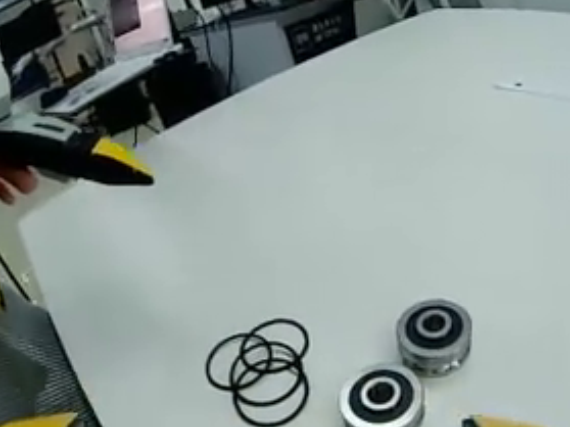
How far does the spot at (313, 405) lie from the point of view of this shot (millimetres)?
217 mm
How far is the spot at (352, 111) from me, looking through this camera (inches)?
22.3 in
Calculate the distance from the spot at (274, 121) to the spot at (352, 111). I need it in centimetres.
11.4 cm
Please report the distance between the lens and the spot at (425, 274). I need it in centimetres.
27.7 cm
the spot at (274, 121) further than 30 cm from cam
yep
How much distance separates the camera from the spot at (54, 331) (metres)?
0.342 m
